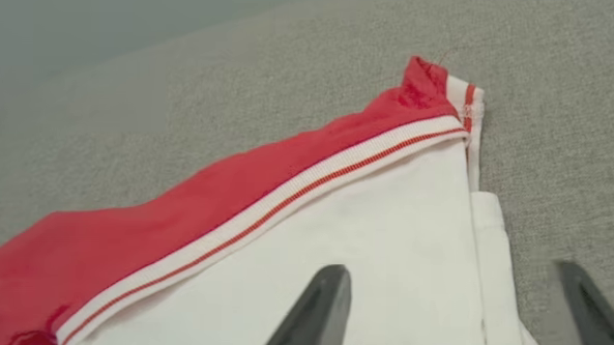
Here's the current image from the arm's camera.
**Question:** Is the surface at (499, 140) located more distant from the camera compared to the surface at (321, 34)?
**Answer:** no

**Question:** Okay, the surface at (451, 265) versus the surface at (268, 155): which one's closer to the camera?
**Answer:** the surface at (451, 265)

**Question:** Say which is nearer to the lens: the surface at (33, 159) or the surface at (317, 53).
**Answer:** the surface at (317, 53)

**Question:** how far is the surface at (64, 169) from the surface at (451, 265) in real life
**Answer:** 261 mm

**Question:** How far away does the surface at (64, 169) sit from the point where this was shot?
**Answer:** 344 mm

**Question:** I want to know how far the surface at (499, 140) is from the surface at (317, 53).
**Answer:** 150 mm

